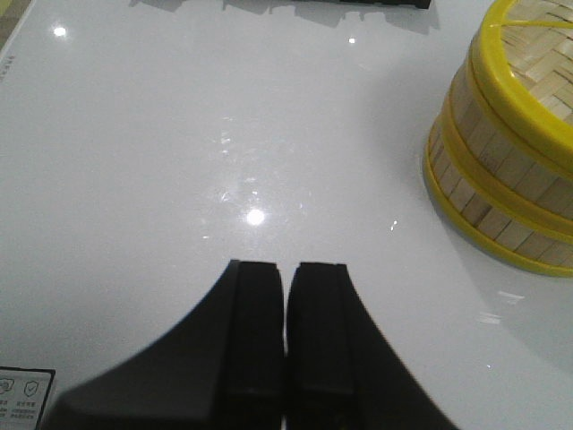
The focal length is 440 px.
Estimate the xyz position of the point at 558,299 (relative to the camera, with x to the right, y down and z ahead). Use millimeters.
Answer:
(231, 89, 377)

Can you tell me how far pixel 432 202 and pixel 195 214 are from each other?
227mm

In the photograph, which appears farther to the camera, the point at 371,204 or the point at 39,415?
the point at 371,204

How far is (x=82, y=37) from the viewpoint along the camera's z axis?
53.7 centimetres

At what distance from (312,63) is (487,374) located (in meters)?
0.374

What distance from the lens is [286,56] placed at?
0.535 metres

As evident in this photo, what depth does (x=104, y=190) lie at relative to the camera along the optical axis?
0.414m

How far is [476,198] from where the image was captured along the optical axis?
373 millimetres

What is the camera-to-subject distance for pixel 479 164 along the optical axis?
35.6 centimetres

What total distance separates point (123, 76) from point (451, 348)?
43.3cm

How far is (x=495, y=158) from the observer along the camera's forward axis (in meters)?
0.339

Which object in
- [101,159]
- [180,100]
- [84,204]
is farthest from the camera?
[180,100]

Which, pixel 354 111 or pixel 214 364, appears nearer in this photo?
pixel 214 364

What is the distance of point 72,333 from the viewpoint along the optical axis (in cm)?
34.1

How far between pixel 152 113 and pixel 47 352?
0.250 metres

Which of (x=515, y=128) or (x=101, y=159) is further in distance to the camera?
(x=101, y=159)

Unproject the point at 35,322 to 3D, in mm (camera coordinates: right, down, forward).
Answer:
(-196, 100, 345)

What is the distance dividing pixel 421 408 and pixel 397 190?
37.6cm

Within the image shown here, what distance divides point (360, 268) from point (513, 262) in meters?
0.136

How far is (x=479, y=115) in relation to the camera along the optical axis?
34.1cm

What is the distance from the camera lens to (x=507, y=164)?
0.333 metres

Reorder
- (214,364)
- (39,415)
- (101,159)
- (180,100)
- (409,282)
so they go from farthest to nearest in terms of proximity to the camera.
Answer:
(180,100) > (101,159) > (409,282) > (39,415) > (214,364)

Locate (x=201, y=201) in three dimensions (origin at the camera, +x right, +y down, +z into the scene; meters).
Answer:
(-0.080, 0.006, 0.412)
